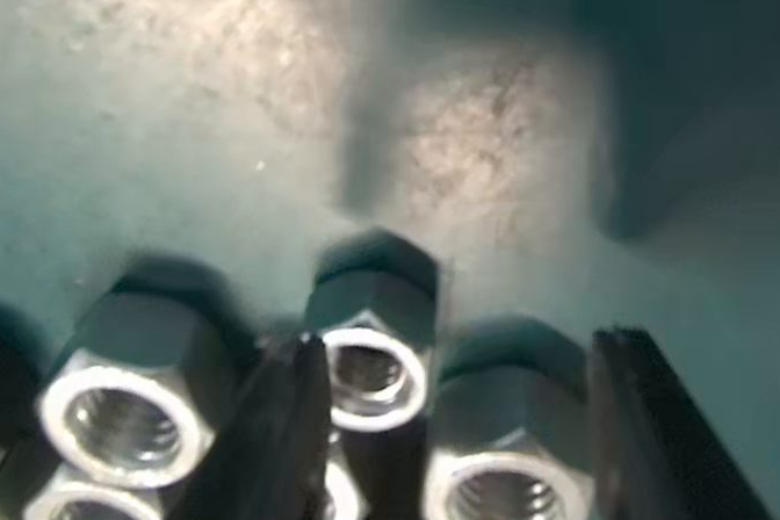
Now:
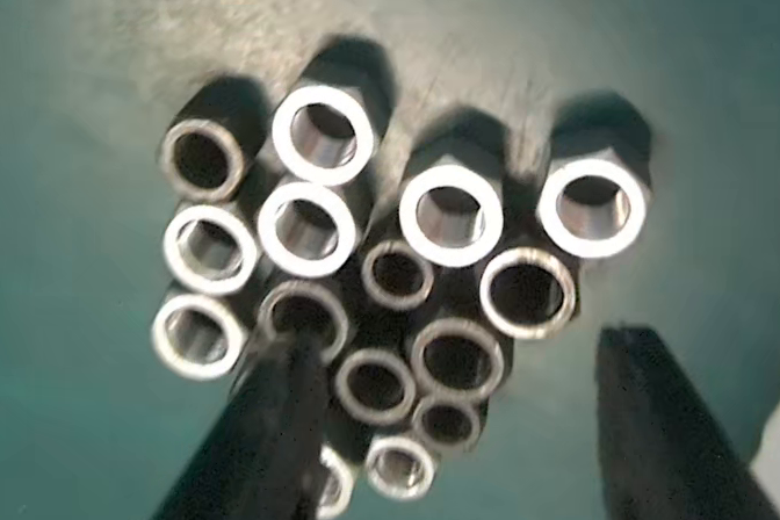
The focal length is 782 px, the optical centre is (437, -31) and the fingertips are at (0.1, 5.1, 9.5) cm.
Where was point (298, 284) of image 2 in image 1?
out of view
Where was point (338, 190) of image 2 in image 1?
[147, 495]
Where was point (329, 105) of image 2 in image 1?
[128, 390]
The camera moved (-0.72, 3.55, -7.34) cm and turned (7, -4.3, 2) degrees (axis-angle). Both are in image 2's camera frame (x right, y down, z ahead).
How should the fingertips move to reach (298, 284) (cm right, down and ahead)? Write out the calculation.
Same point in image 1: out of view, so can't triangulate
Depth by eye ≈ 18.2 cm
Right of the camera ≈ -3.2 cm
Down from the camera ≈ 6.9 cm
From the fingertips = (right, down, depth) - fingertips = (-3.2, 6.9, 18.2) - (0.1, 5.1, 9.5) = (-3.3, 1.8, 8.7) cm
Would closing now pinch that exact spot? no
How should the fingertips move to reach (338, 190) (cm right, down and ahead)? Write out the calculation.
Same point in image 1: (147, 495)
Lens distortion: small
With the camera's turn undone = (147, 495) rotated by (-7, 4.3, -2) degrees = (209, 641)
Disparity in y = 641 - 190 = 451 px
Pixels from centre = 641 - (-31) = 672 px
Depth = (focal length × move down - pixels from centre × move ahead) / disparity = (782 × 3.55 - 672 × (-7.34)) / 451 = (2776.1 - (-4932.48)) / 451 = 7708.58 / 451 = 17.1 cm
Right of the camera ≈ -2.2 cm
Down from the camera ≈ 4.5 cm
From the fingertips = (right, down, depth) - fingertips = (-2.2, 4.5, 17.1) - (0.1, 5.1, 9.5) = (-2.3, -0.6, 7.6) cm
Would closing now pinch that exact spot? no
